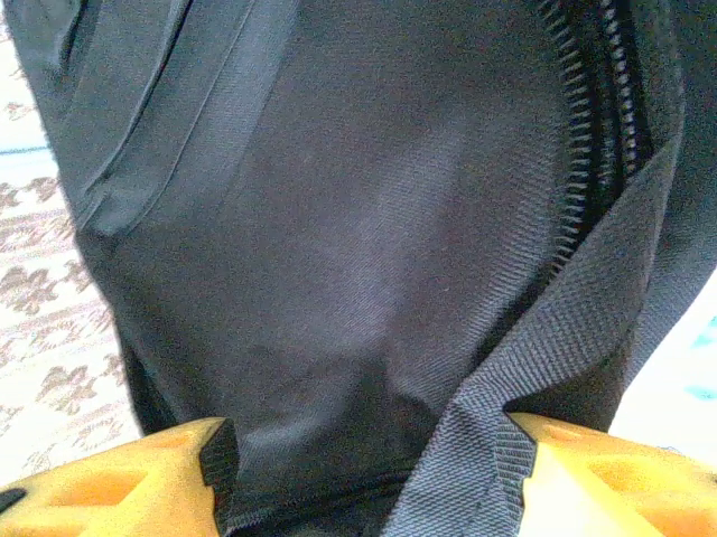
Which of pixel x=695, y=481 and pixel x=631, y=39 is the camera farther from? pixel x=631, y=39
Pixel x=659, y=285 further away than pixel x=557, y=449? Answer yes or no. yes
Checking: how far is pixel x=210, y=197 from my camera right now? No need to be exact. 7 inches
Which sits further from the lens, pixel x=443, y=145 or pixel x=503, y=373? pixel x=443, y=145
How far would I have to move to get from pixel x=443, y=145 to pixel x=695, y=481 in a straight line? No need to be exact. 3 inches
